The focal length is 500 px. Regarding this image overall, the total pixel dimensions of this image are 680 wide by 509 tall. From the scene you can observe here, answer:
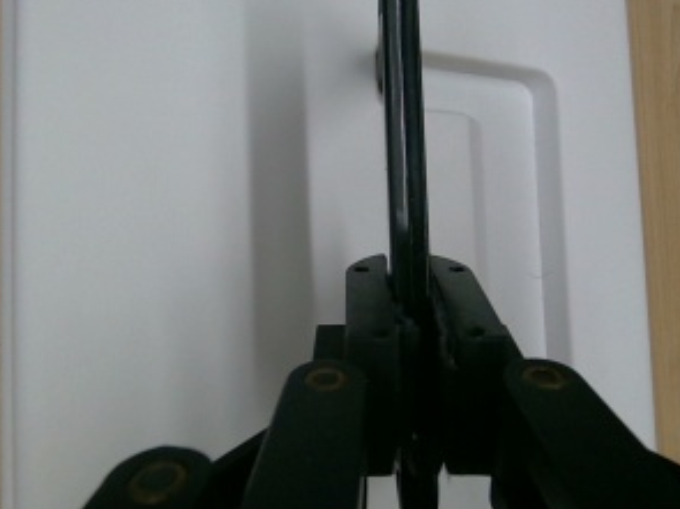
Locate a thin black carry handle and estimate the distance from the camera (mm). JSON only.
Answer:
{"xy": [402, 160], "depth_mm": 95}

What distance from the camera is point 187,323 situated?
24.1 centimetres

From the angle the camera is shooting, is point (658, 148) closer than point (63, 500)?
No

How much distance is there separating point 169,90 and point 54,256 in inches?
3.71

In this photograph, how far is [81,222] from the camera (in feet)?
0.769

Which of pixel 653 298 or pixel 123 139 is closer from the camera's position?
pixel 123 139

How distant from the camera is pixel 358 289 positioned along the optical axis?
95mm

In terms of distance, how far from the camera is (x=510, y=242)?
0.308m

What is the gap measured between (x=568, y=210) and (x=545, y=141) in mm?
47

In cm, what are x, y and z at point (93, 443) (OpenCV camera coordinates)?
(-11.0, 8.5, 22.7)

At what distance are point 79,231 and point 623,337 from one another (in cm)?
33.2

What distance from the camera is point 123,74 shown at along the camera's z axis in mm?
243

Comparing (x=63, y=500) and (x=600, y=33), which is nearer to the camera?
(x=63, y=500)

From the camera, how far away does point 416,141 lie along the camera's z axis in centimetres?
9.5

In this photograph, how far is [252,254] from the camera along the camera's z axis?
0.826ft

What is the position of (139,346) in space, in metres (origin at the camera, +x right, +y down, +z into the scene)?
(-0.092, 0.043, 0.235)

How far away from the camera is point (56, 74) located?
23.7cm

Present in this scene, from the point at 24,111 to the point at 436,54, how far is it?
0.214 meters
